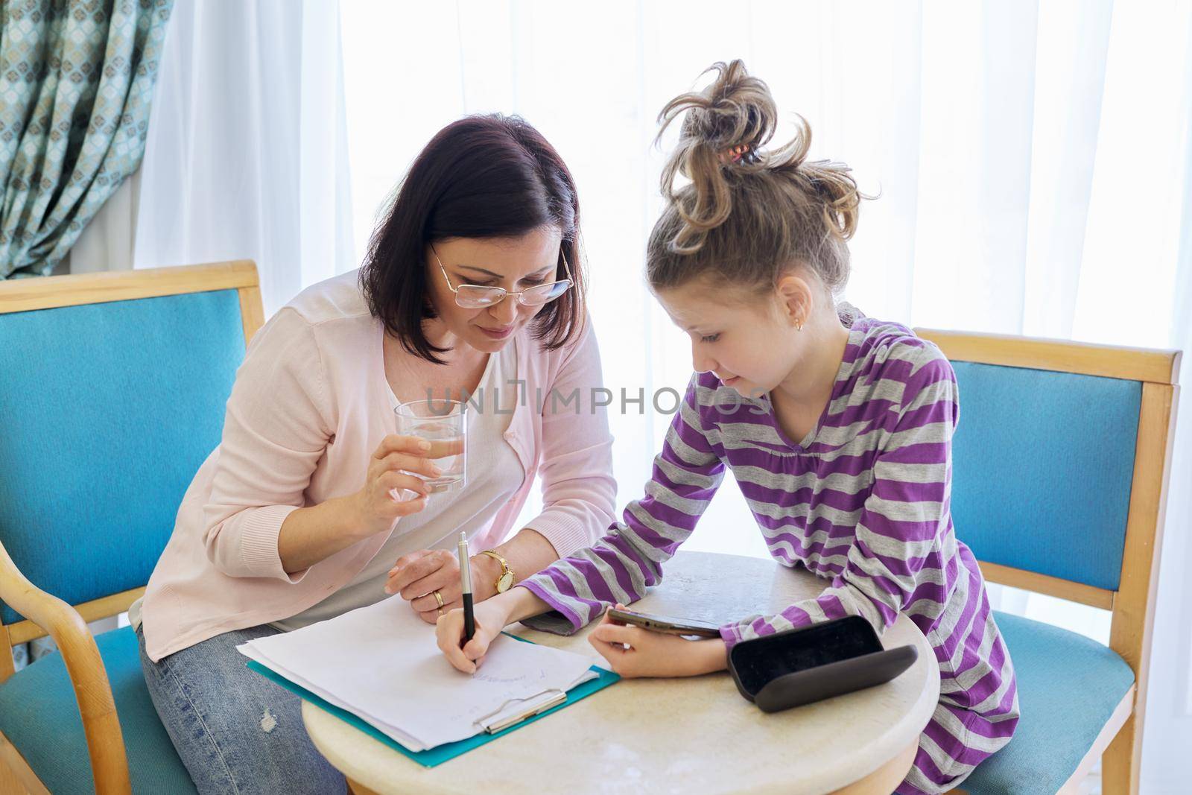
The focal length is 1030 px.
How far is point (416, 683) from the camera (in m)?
1.126
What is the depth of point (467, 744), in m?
1.044
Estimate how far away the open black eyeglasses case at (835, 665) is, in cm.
106.6
